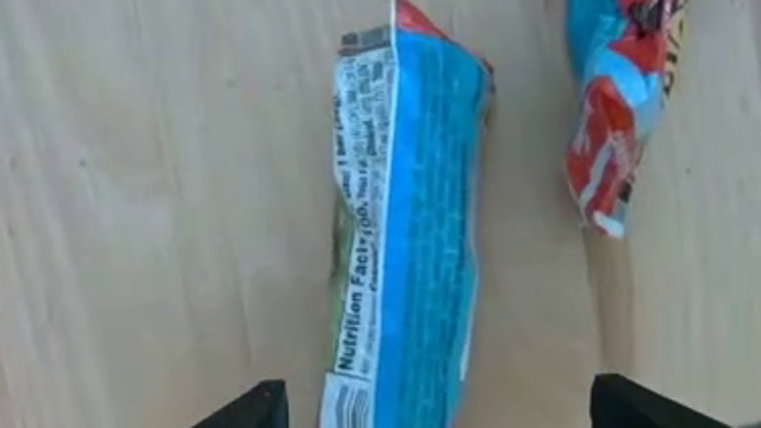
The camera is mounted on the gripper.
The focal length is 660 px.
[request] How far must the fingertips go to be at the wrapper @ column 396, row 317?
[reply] about 0.024 m
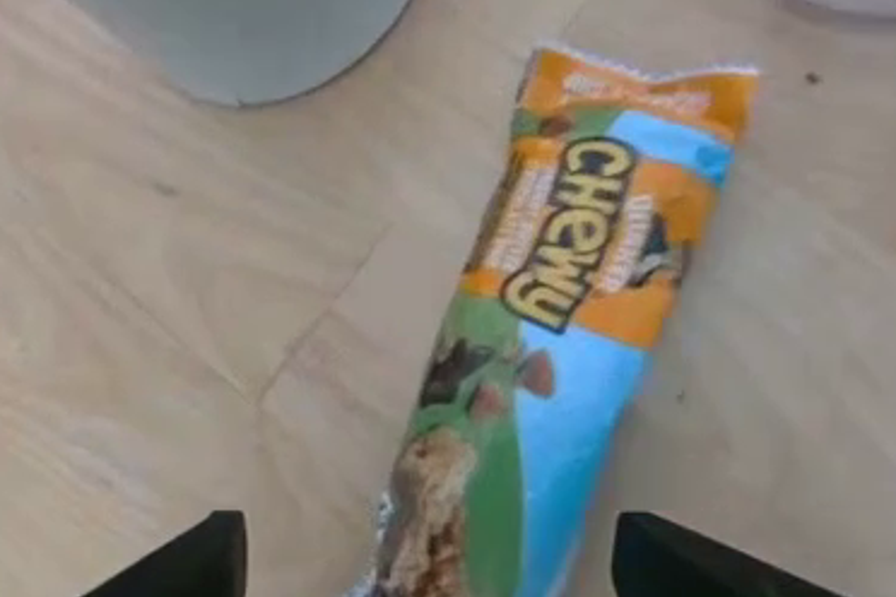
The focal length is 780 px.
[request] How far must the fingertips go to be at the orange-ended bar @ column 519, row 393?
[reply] about 0.031 m
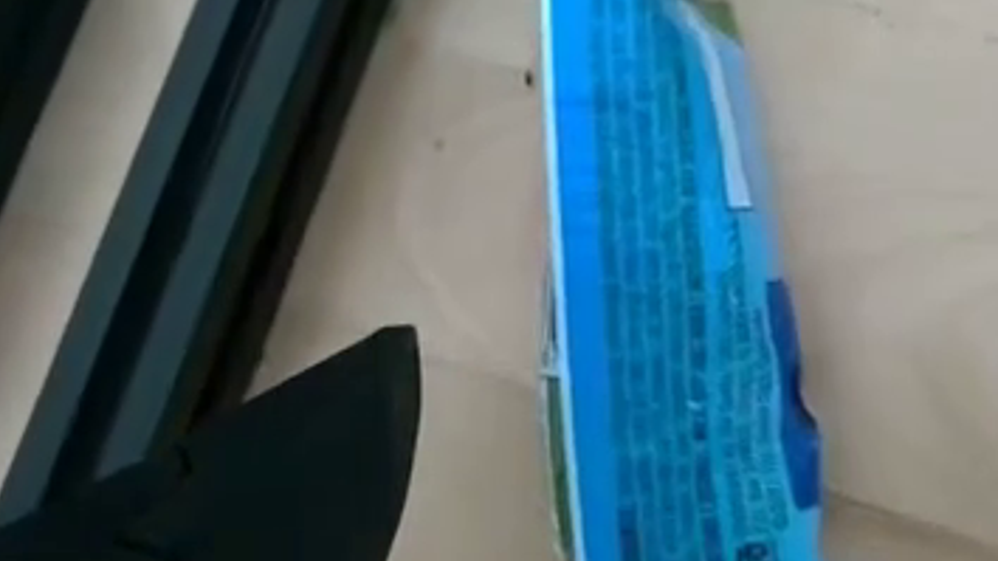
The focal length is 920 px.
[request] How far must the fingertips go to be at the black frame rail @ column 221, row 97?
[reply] about 0.084 m
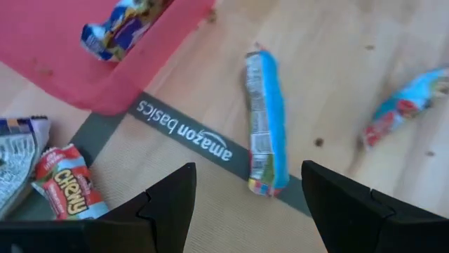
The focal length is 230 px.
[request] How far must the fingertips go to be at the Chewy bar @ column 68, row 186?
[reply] about 0.132 m
